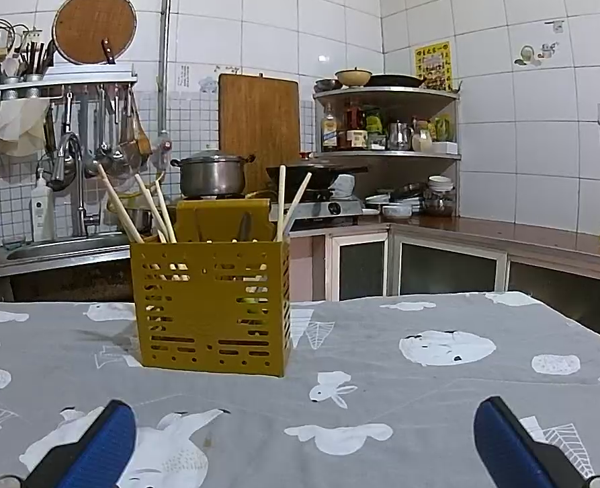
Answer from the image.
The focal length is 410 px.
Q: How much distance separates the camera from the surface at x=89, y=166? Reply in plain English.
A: Close to 142 centimeters.
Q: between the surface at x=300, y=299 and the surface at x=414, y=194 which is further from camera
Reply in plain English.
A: That's the surface at x=414, y=194.
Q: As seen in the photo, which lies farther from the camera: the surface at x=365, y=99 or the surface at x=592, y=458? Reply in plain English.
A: The surface at x=365, y=99, it's more distant.
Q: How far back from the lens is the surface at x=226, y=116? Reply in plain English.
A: The surface at x=226, y=116 sits about 182 centimeters away.
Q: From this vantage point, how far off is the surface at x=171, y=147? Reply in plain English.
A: About 164 centimeters from the camera.
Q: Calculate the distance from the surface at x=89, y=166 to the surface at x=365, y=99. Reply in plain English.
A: That's roughly 136 centimeters.
